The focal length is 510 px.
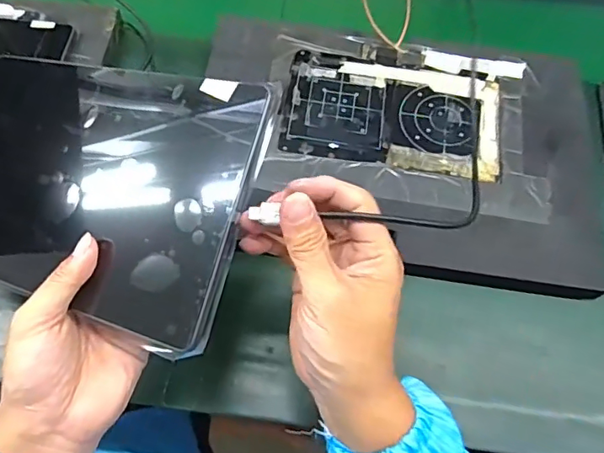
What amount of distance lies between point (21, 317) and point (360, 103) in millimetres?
356

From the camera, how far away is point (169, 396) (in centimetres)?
41.8

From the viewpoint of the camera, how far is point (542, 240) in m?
0.462

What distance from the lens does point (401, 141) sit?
497mm

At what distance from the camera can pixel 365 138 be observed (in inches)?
19.60

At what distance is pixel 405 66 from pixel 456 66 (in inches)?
2.00

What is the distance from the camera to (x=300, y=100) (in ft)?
1.684

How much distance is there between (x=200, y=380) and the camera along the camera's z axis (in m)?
0.420

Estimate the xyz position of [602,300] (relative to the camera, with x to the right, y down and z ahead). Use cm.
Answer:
(26.4, 6.4, 46.5)

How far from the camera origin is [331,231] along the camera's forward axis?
0.333m

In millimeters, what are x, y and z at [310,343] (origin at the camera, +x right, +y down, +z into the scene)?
(5, 66, 292)

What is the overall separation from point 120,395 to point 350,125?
316 millimetres

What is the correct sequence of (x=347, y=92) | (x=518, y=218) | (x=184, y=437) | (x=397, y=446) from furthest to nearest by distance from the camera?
(x=184, y=437) → (x=347, y=92) → (x=518, y=218) → (x=397, y=446)

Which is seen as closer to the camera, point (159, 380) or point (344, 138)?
point (159, 380)

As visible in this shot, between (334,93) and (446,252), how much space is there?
191mm

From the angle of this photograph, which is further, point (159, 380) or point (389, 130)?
point (389, 130)

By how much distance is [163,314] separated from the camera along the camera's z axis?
303mm

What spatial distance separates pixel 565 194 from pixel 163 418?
1.611ft

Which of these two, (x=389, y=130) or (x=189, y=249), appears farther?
(x=389, y=130)

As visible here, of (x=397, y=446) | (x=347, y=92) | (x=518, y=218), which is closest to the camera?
(x=397, y=446)

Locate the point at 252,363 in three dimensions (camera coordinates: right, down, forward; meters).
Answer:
(-0.042, 0.115, 0.436)

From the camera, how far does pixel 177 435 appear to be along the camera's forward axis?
59.1 centimetres

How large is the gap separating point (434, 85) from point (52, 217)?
1.249 ft
